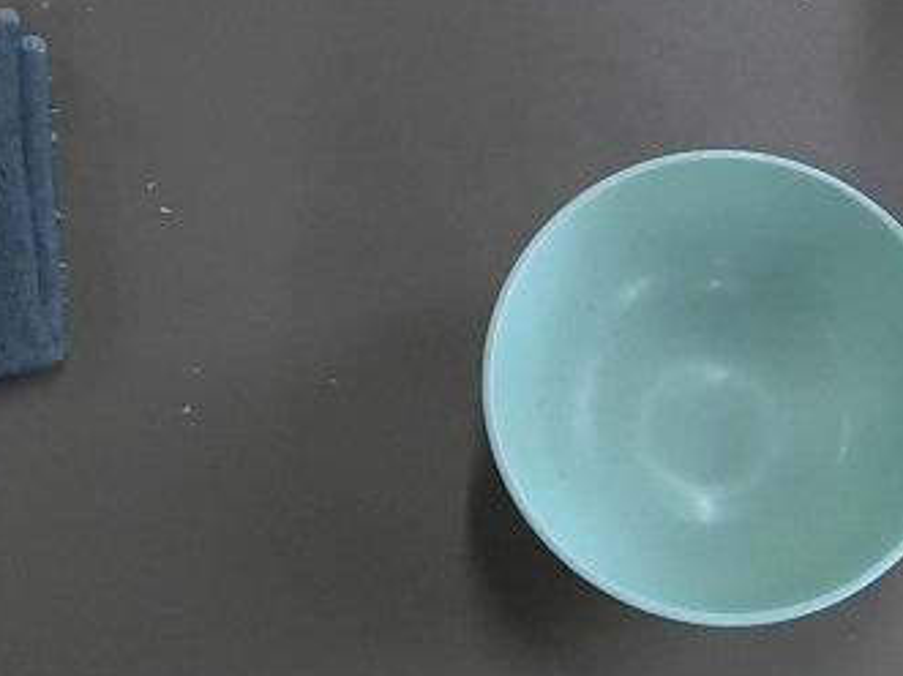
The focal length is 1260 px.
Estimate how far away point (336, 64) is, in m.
0.430
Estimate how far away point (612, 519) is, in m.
0.368
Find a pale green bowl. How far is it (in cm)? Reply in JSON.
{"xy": [732, 380], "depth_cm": 39.3}
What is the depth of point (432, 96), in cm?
42.8
